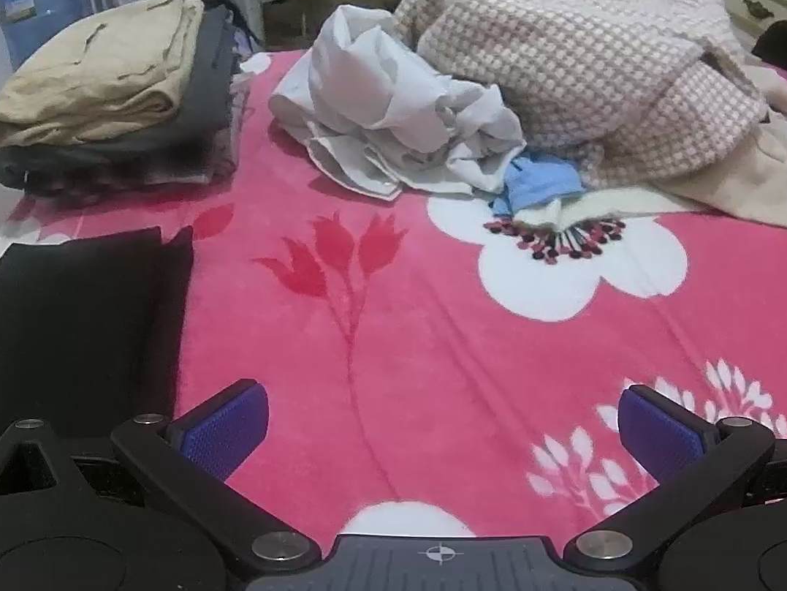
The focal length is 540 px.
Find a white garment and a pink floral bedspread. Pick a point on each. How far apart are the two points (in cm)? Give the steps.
White garment: at (381, 122), depth ≈ 48.2 cm
Pink floral bedspread: at (442, 363), depth ≈ 35.6 cm
Gap in the image plane ≈ 20.1 cm
Depth gap = 48.2 - 35.6 = 12.6 cm
Total distance = sqrt(gap in the image plane^2 + depth gap^2) = sqrt(20.1^2 + 12.6^2) = 23.7 cm
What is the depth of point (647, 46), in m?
0.447
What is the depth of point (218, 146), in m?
0.514
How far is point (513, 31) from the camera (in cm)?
46.8
